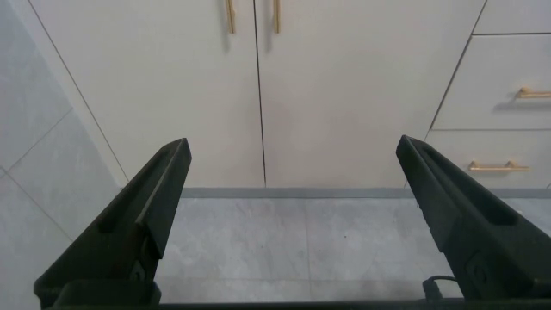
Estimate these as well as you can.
What is the direct line distance between the spot at (414, 49) and the double cabinet doors seen at (257, 86)? A rough figure will do. Say it as you would aloud.
Twelve inches

Which is further off, the spot at (461, 37) or the spot at (358, 284)?
The spot at (358, 284)

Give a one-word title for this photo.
Cabinets

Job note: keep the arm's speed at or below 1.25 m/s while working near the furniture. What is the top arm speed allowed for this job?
1.25 m/s

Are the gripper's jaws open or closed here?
Open, holding nothing

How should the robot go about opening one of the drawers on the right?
Grip its gold bar handle and pull it gently straight out.

